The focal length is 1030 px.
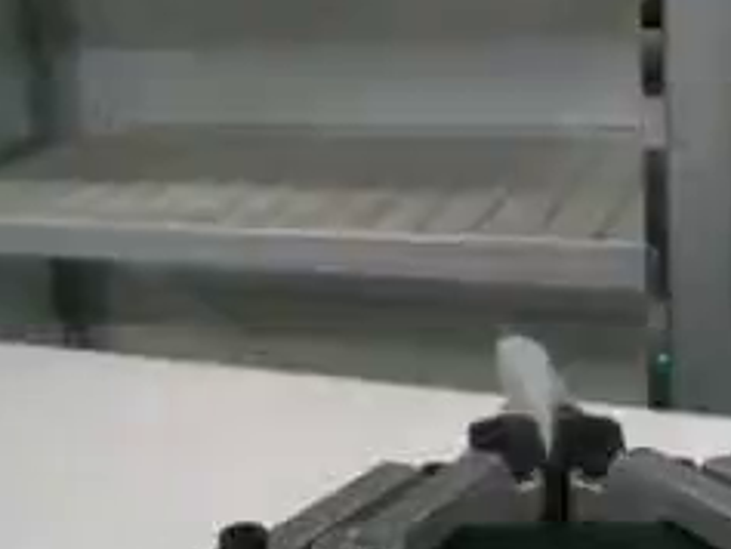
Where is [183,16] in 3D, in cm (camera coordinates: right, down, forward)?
(-23.4, -34.0, 138.0)

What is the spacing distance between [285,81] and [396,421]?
0.927 meters

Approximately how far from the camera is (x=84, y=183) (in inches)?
49.12

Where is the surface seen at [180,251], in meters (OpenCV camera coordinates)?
(-0.175, -0.024, 1.038)

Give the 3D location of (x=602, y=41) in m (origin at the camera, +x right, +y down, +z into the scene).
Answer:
(0.272, -0.266, 1.133)

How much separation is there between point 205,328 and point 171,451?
1.018 meters

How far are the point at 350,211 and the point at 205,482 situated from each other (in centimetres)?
60.4

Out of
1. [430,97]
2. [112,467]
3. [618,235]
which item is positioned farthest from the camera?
[430,97]

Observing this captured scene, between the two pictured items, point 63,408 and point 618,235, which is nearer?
point 63,408

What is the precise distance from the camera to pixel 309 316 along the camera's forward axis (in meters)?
1.412

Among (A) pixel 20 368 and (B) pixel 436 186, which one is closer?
(A) pixel 20 368

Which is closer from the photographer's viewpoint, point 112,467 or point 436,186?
point 112,467

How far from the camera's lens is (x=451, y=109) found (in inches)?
49.30

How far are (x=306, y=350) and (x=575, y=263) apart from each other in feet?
2.111

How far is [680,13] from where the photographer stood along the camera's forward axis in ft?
3.543

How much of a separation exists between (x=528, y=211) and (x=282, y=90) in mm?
503

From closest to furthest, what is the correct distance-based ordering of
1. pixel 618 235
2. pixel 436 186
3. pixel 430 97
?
pixel 618 235 < pixel 436 186 < pixel 430 97

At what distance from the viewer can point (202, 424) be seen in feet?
1.665

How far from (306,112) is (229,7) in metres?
0.167

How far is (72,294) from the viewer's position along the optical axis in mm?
1554

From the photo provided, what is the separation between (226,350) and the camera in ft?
4.873

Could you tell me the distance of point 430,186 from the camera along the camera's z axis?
1077 mm

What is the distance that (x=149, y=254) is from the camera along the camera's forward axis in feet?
3.479
